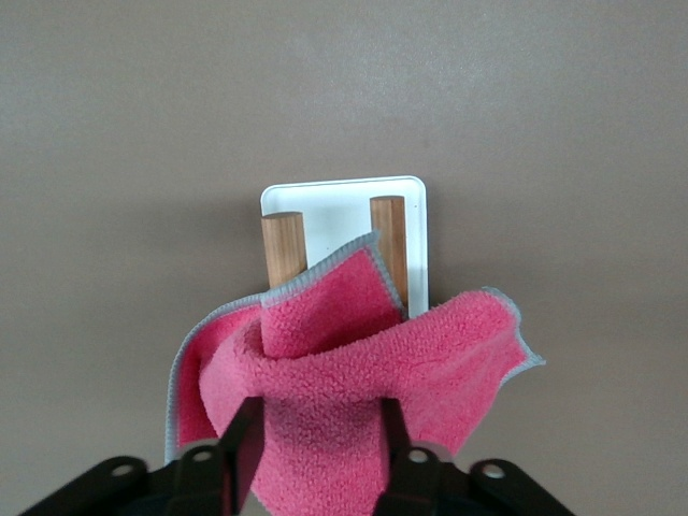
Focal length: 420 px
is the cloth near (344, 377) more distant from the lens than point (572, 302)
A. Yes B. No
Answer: B.
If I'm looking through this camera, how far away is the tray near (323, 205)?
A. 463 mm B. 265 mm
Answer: B.
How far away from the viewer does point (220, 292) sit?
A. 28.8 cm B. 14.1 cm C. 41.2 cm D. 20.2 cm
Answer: A.
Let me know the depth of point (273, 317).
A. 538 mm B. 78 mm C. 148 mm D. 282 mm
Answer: C.
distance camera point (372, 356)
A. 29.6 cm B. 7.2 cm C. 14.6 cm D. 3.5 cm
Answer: C.
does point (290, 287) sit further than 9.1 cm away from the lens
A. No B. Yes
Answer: B.
